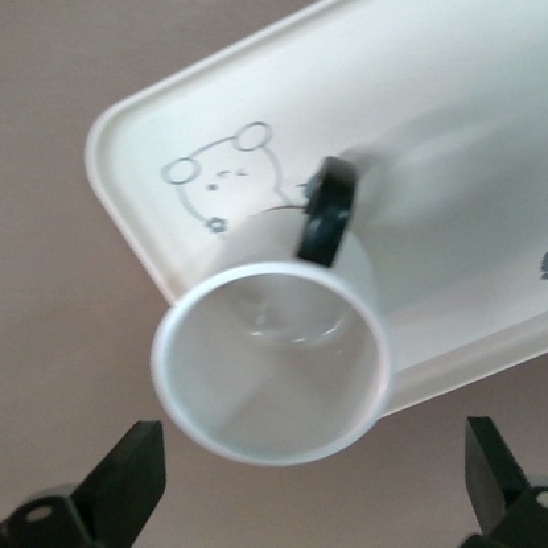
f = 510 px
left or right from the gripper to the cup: left
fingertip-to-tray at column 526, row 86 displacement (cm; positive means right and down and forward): [9.7, -12.8, 9.8]
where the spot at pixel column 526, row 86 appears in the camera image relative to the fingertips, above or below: above
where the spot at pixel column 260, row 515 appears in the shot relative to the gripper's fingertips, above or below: below
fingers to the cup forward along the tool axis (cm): 10.9
